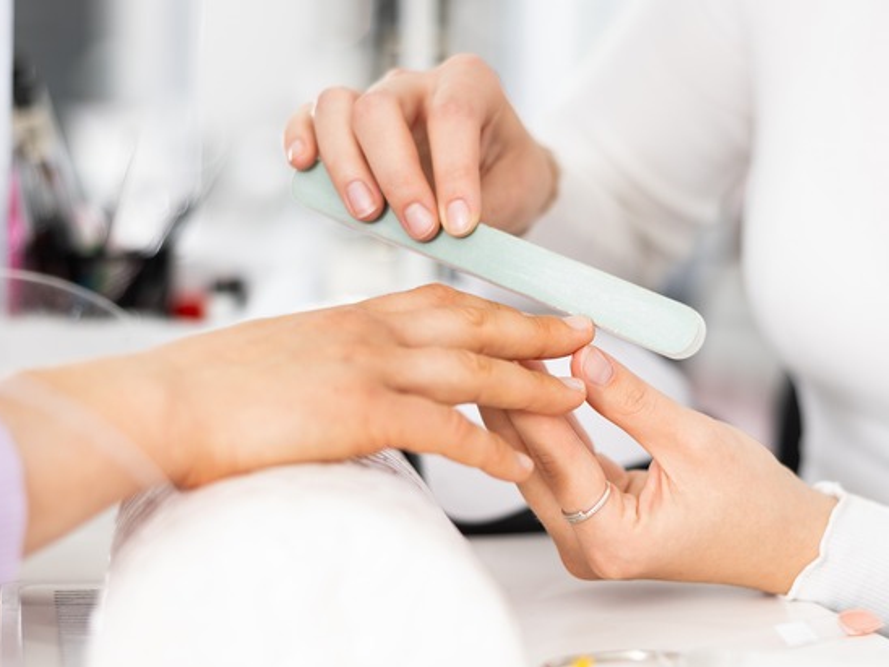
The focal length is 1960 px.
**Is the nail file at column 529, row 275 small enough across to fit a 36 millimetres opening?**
Yes.

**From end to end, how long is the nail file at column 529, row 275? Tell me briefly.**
About 178 millimetres, I think.

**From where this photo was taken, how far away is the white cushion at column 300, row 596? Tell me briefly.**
650 millimetres from the camera.

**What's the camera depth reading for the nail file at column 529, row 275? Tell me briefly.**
Looks like 810 millimetres.

